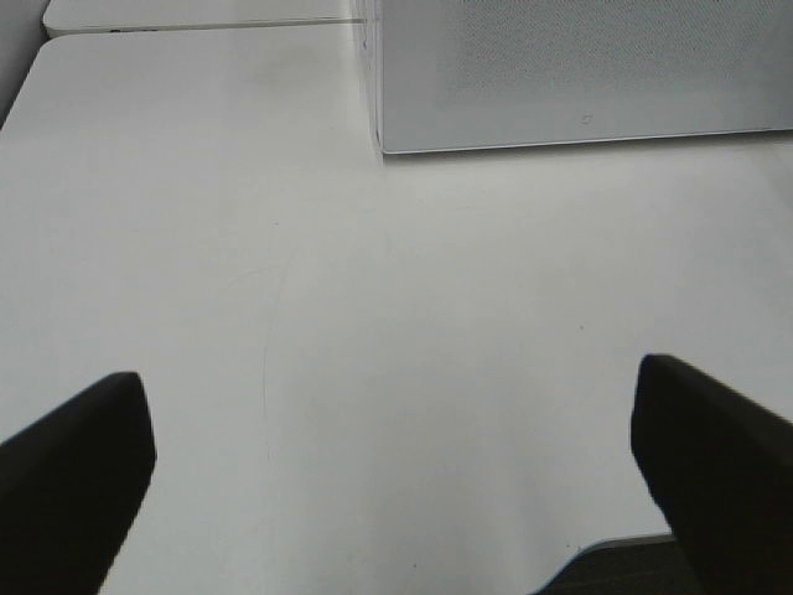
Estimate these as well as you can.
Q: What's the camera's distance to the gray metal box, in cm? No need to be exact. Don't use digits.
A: Forty-seven centimetres.
